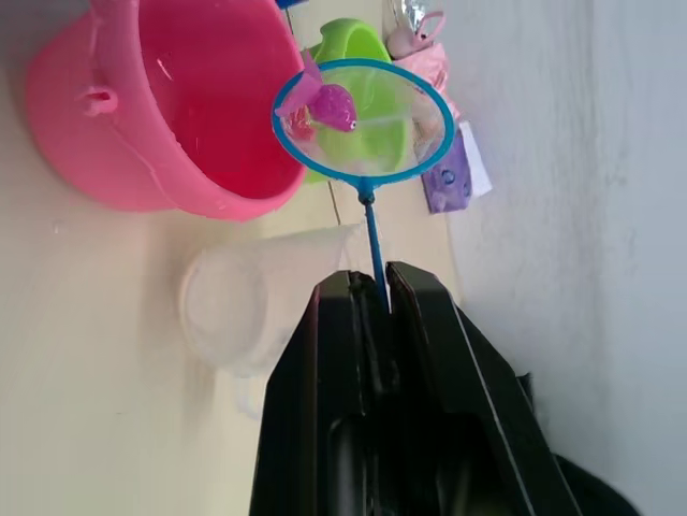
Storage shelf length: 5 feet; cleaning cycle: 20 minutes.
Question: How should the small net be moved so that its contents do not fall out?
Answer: Keep it level and move slowly.

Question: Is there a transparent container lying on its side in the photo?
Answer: Yes, a transparent container is lying on its side.

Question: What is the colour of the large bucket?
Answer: Pink.

Question: Going by depth from the camera, is the point at (x=581, y=170) the nearer one relative to the point at (x=45, y=169)?
Answer: no

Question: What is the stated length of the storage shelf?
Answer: The stated length of the storage shelf is 5 feet.

Question: What's the depth to the pink fish at (x=332, y=105) in inches? Answer in a sentence.
Answer: I'd estimate 7.2 in.

